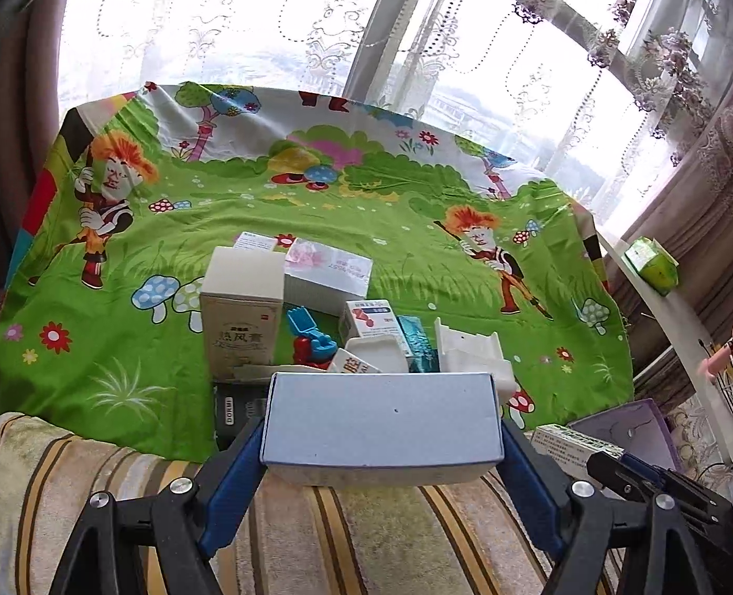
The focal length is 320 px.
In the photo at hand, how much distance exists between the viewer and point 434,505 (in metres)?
0.154

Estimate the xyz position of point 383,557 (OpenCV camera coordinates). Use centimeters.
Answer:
(0.7, 12.5, 11.9)

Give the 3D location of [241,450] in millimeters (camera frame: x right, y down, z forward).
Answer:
(-38, 44, 83)

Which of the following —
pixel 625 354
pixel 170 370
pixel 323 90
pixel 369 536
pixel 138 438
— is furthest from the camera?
pixel 323 90

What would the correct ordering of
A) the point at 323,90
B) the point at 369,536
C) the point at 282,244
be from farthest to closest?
the point at 323,90, the point at 282,244, the point at 369,536

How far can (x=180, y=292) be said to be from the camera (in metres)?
0.281

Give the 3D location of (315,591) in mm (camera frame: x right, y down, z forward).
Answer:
(-25, 128, 98)

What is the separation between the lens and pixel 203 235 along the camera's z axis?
0.353 m

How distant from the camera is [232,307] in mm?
179

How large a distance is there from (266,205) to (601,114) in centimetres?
86.0

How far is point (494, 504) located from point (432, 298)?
10.30 inches

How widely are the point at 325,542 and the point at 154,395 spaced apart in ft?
0.562

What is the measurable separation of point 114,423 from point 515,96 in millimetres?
885

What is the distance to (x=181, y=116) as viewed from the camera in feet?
1.408

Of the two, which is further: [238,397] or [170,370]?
[170,370]

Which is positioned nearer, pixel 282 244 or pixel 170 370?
pixel 170 370

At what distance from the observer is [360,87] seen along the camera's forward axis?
1.914ft

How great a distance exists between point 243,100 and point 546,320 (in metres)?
0.651

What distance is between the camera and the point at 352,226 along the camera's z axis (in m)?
0.456

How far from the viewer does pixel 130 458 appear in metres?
0.137

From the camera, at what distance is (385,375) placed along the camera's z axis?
11.4 centimetres

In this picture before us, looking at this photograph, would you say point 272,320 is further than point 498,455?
Yes
